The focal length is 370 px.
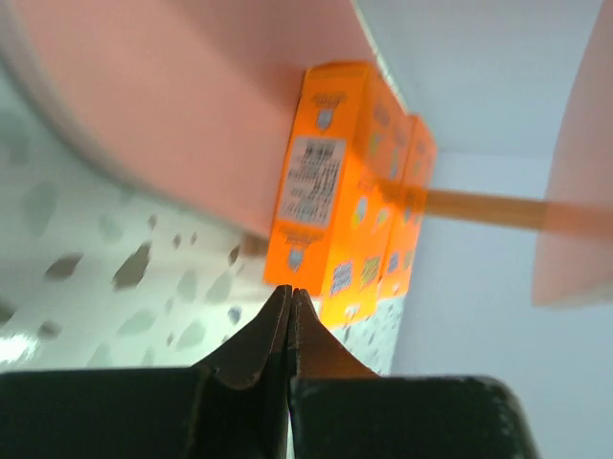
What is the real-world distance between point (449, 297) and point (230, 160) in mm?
636

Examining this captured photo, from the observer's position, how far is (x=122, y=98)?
0.132 m

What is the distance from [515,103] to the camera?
0.522 meters

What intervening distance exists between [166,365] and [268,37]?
0.612 feet

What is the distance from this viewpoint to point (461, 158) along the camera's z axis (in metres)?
0.756

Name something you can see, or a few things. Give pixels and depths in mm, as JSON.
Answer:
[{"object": "pink board", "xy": [192, 96], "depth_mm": 160}]

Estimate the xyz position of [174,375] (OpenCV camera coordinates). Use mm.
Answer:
(-13, 13, 34)

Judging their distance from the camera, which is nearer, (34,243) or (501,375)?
(34,243)

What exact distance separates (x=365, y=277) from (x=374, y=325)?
325 millimetres

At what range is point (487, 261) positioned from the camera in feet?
2.308

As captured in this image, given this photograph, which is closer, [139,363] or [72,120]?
[72,120]

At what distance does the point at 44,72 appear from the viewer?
0.360 ft

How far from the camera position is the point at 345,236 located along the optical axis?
215 mm

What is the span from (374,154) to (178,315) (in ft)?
0.495

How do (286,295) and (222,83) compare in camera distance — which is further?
(222,83)

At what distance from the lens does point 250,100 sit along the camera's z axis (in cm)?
19.3

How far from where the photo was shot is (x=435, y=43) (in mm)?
442

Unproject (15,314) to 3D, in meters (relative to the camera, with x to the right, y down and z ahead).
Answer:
(-0.109, 0.030, 0.135)
